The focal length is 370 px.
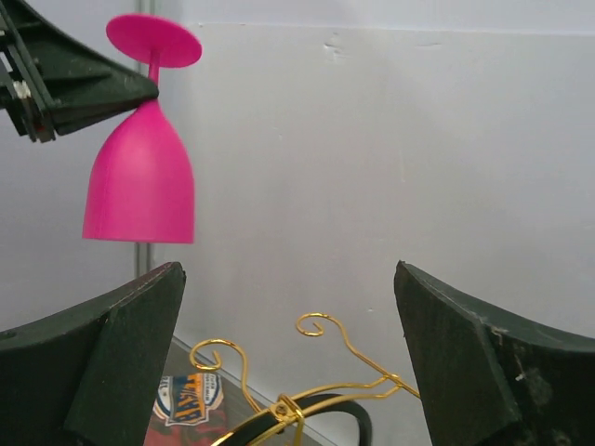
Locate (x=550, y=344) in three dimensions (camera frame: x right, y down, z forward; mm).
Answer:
(46, 21, 65)

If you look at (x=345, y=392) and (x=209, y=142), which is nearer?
(x=345, y=392)

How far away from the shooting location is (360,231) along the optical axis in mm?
487

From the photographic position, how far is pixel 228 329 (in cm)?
67.1

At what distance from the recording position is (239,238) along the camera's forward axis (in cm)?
61.6

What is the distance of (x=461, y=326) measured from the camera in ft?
0.30

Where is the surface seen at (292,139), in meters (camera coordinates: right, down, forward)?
(0.000, -0.125, 0.523)

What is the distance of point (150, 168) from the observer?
264 mm

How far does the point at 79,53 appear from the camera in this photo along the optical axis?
0.866ft

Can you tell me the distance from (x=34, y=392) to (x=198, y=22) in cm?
63.8

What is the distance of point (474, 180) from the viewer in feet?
1.30

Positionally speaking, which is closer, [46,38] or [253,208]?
[46,38]

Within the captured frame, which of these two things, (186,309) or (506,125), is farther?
(186,309)

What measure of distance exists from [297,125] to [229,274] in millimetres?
287

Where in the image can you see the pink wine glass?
[139,177]

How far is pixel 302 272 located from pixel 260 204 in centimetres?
12.5

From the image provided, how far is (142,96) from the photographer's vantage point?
0.28 m

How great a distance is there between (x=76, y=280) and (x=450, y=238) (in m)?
0.63
